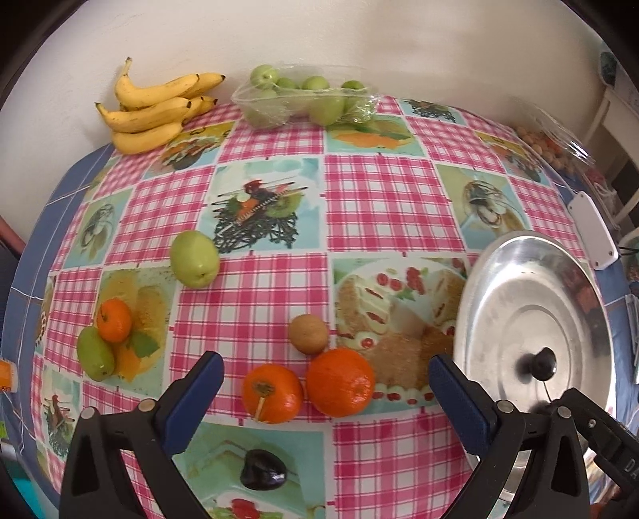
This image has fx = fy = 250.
The camera sees the spot at pixel (260, 450) at a depth of 121 mm.
The camera sees the spot at pixel (264, 145) at a depth of 250 mm.
The camera sees the spot at pixel (374, 431) at a depth of 136 mm.
The camera sees the spot at pixel (325, 211) at a depth of 208 mm.
The camera sees the spot at pixel (497, 175) at a depth of 237 mm.
The camera sees the spot at pixel (492, 165) at a depth of 245 mm.
